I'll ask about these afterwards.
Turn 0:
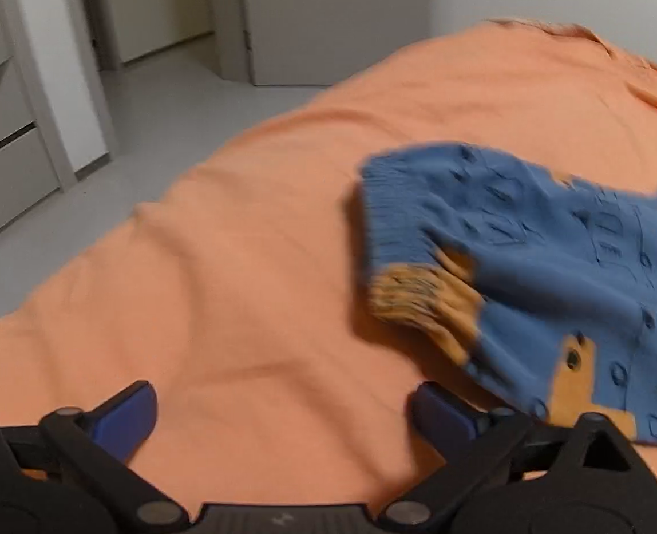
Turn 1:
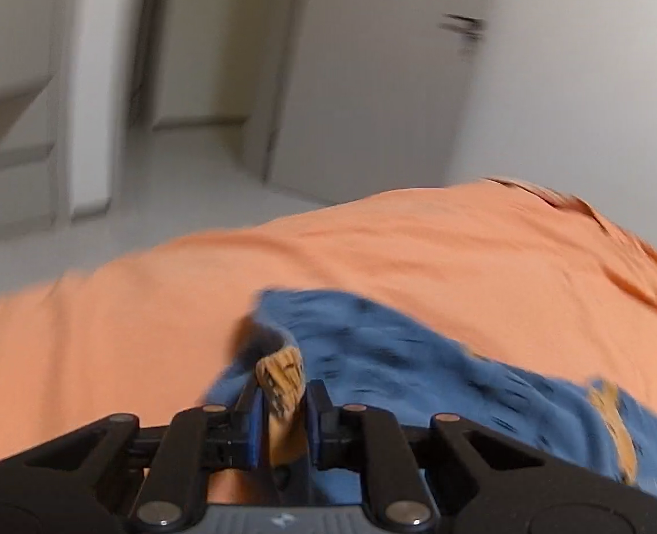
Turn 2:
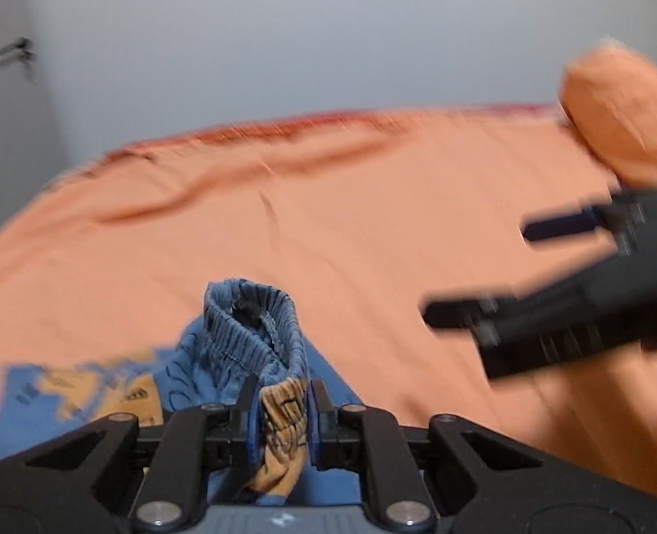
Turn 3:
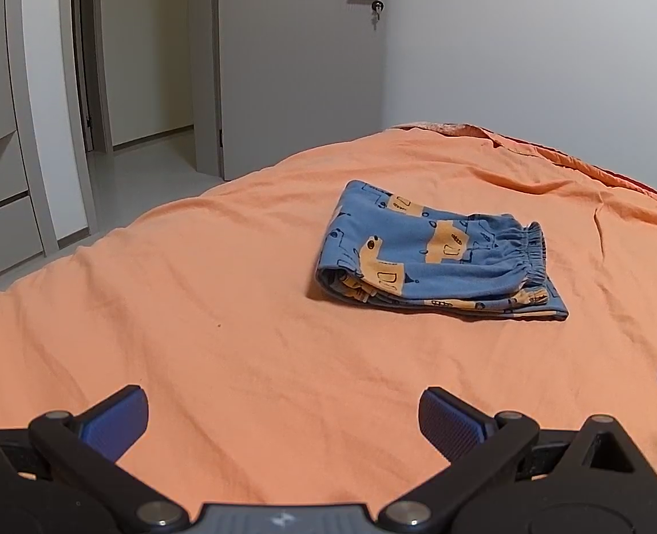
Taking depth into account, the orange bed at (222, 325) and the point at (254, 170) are 199.4 centimeters apart.
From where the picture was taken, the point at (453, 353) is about 29.7 centimeters away.
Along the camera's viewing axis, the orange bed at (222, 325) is 30.6 centimeters out.
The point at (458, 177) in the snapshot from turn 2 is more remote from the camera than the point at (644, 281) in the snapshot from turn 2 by 41.7 centimeters.
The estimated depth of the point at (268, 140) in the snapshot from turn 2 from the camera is 72.7 centimeters.
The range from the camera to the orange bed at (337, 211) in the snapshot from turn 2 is 45.4 centimeters.
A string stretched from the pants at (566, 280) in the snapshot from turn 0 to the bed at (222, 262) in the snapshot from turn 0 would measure 15.1 centimeters.
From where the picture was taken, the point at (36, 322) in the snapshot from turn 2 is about 32.3 centimeters away.
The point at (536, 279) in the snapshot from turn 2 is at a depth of 32.3 centimeters.
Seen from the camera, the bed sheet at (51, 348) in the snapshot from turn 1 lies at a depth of 16.6 centimeters.
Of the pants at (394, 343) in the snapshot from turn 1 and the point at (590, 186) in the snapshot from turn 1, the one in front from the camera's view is the pants at (394, 343) in the snapshot from turn 1.
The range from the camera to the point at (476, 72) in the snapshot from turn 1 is 165.8 centimeters.
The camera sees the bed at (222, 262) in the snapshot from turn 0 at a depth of 18.9 centimeters.
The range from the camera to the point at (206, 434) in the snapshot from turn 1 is 8.6 centimeters.
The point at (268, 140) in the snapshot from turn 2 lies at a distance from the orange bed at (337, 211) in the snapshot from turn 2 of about 34.0 centimeters.
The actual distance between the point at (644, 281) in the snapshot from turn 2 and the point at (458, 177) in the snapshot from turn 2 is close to 44.0 centimeters.
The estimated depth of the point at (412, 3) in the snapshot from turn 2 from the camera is 141.2 centimeters.
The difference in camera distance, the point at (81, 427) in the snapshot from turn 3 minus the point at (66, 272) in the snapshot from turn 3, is -25.7 centimeters.
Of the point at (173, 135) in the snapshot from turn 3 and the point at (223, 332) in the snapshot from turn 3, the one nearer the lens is the point at (223, 332) in the snapshot from turn 3.
